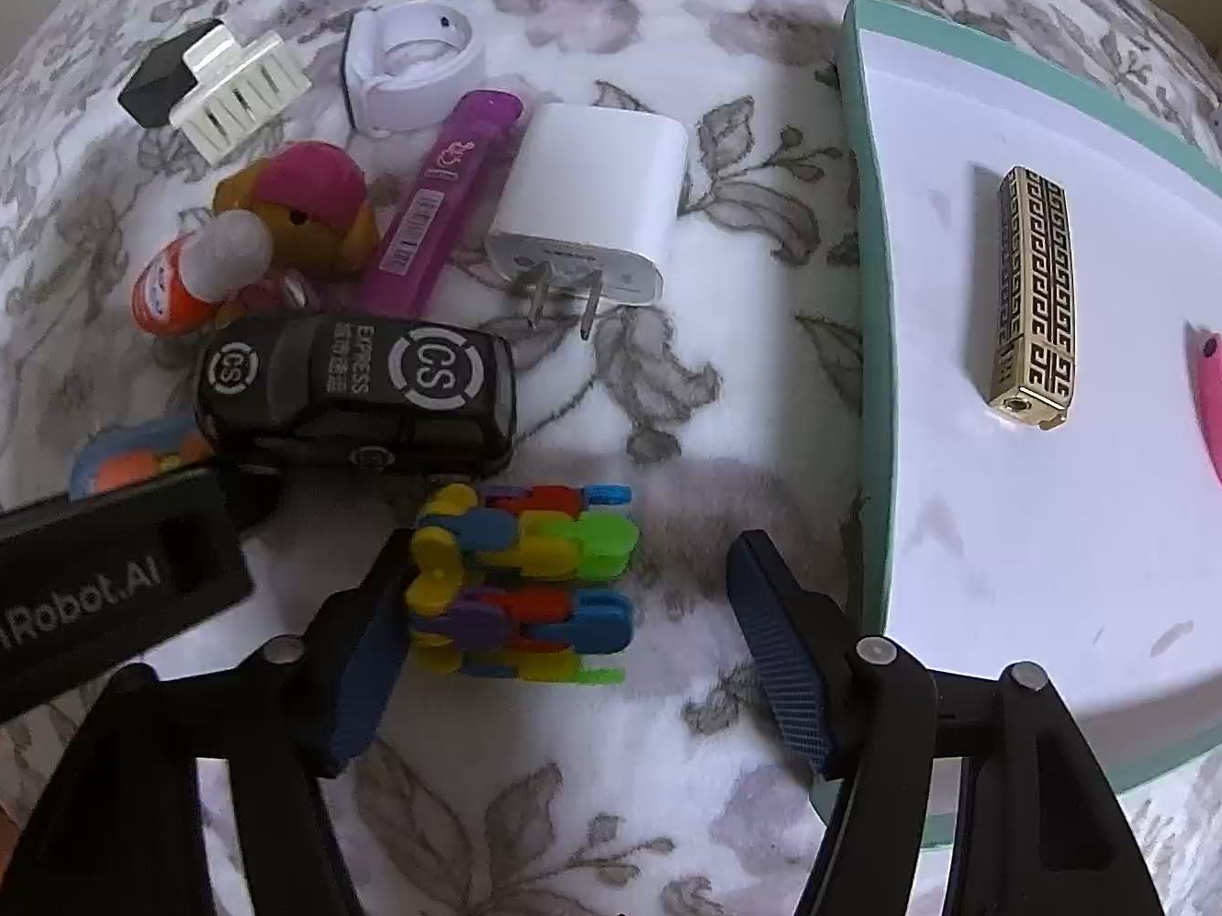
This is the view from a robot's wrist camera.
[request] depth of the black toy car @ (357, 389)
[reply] 10.0 cm
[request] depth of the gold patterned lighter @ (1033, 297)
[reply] 11.2 cm
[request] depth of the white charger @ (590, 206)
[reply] 12.0 cm
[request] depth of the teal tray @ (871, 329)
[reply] 11.6 cm
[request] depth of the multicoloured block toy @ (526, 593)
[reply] 9.7 cm
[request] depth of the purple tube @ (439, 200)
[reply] 14.3 cm
